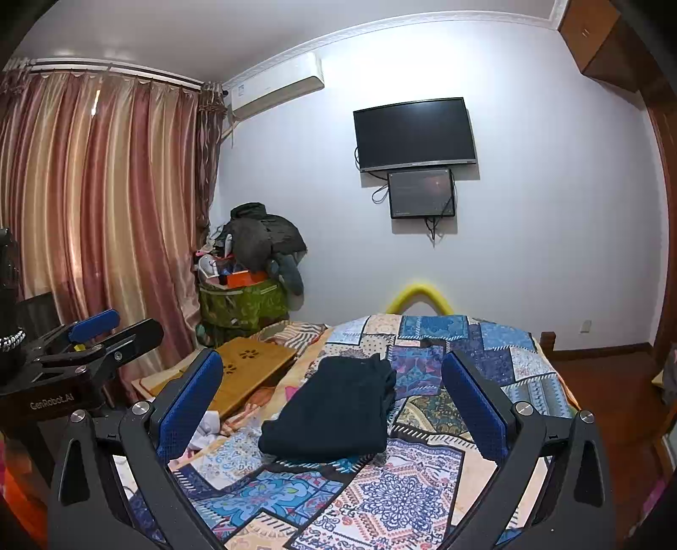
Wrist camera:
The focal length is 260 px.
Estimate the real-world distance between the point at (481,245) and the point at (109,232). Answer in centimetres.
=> About 230.0cm
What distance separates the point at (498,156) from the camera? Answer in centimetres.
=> About 119.9cm
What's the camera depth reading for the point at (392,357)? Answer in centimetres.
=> About 80.7cm
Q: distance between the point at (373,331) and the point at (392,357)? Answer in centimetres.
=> About 14.2cm
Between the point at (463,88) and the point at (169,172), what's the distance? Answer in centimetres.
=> About 214.1cm
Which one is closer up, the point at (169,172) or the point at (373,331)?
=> The point at (373,331)
